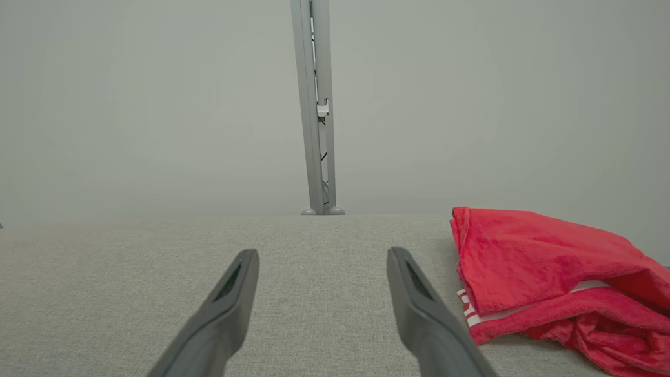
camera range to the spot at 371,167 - 78.4 cm
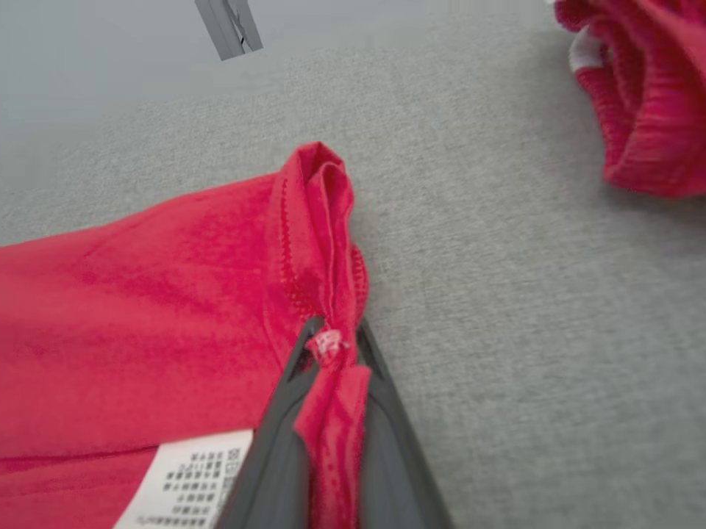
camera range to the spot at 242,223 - 12.7 cm
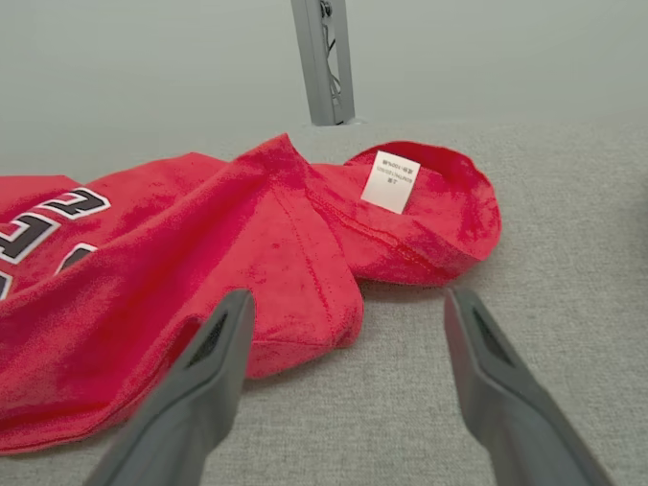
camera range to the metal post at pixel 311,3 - 62.7 cm
